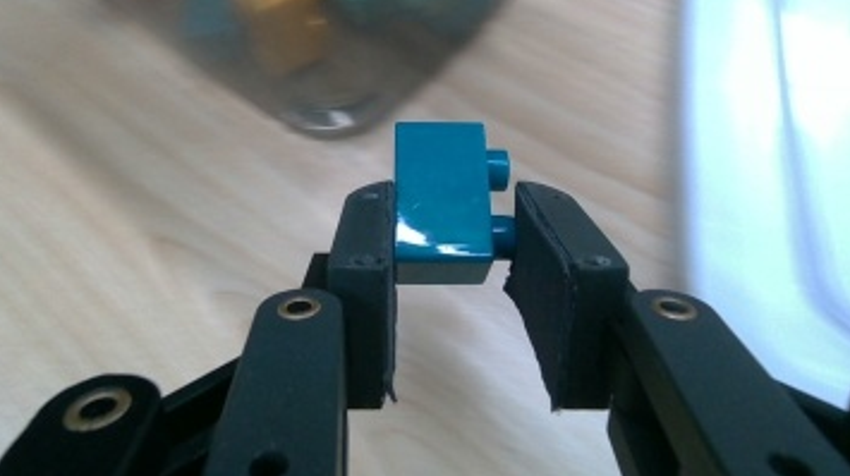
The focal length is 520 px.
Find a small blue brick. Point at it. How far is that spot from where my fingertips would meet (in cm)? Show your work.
Where the fingertips would meet: pixel (454, 223), depth ≈ 11.2 cm
Small blue brick: pixel (451, 173), depth ≈ 9.9 cm
Forward = object depth − fingertip depth = 9.9 − 11.2 = -1.3 cm
Right of the fingertips ≈ -0.2 cm
Down from the fingertips ≈ -1.0 cm
Distance = √(forward² + right² + down²) = √((-1.3)² + (-0.2)² + (-1.0)²) = 1.7 cm
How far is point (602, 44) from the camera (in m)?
0.212
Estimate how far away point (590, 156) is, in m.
0.184
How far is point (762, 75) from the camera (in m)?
0.192
